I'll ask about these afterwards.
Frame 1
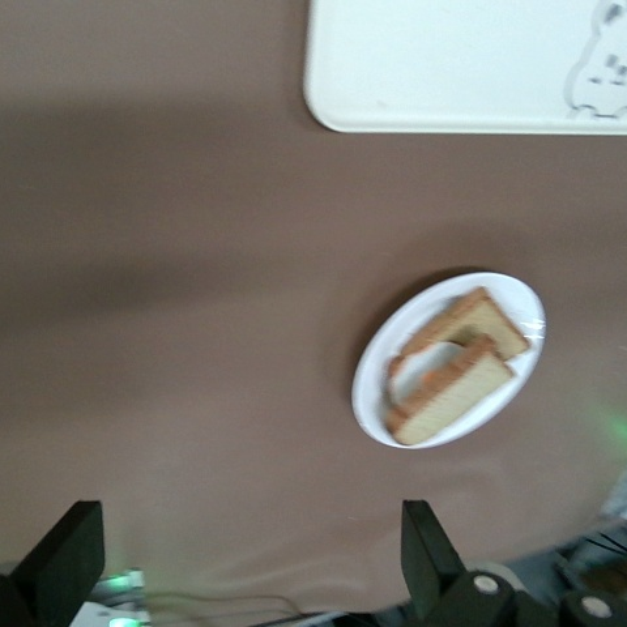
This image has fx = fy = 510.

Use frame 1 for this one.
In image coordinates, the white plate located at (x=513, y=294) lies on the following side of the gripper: right.
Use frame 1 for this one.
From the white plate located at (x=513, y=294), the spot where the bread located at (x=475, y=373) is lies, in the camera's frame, 4 cm to the left, 8 cm down and 1 cm back.
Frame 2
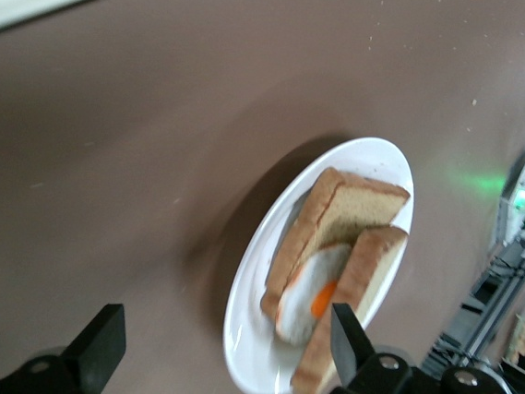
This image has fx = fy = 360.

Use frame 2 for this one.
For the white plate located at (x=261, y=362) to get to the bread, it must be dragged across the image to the right.
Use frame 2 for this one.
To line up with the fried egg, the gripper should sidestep right.
